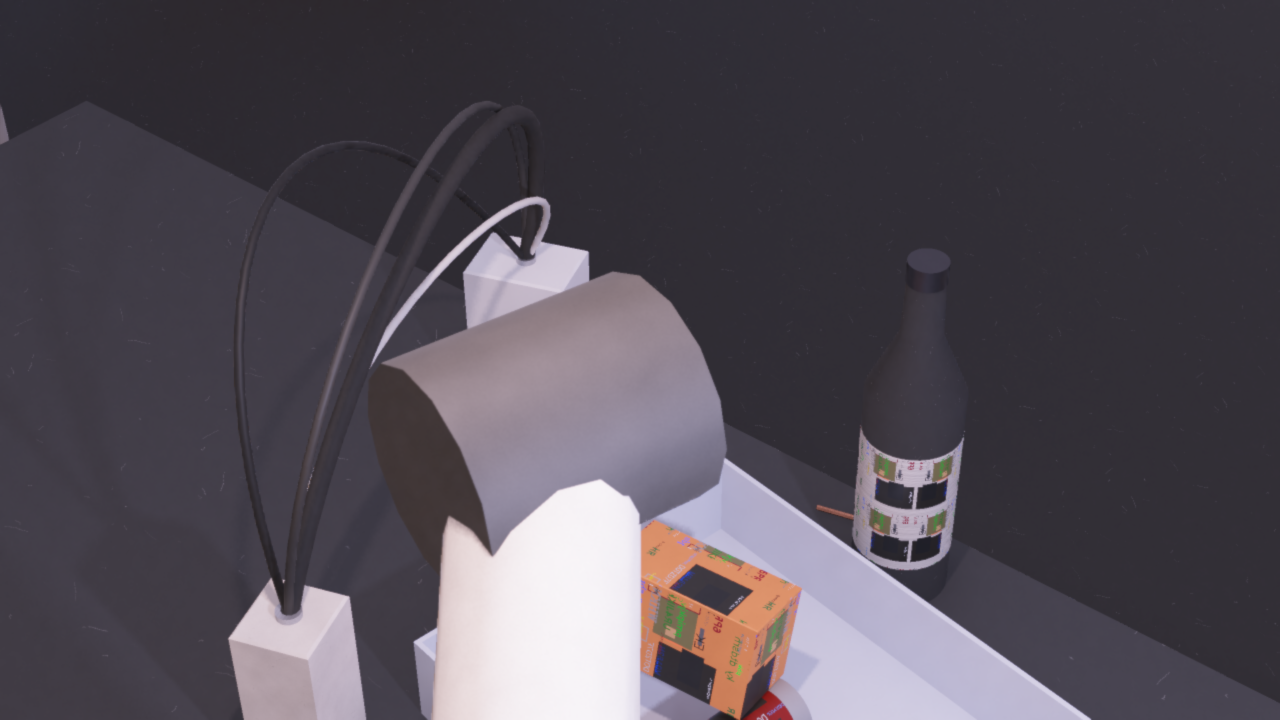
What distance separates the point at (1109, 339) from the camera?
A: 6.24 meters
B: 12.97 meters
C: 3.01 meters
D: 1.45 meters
C
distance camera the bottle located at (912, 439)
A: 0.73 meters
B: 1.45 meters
B
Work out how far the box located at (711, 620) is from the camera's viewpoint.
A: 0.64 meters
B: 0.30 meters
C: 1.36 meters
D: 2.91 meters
C
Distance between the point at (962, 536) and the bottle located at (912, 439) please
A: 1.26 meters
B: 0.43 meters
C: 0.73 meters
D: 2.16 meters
A
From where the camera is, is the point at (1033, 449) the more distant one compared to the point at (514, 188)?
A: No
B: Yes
A
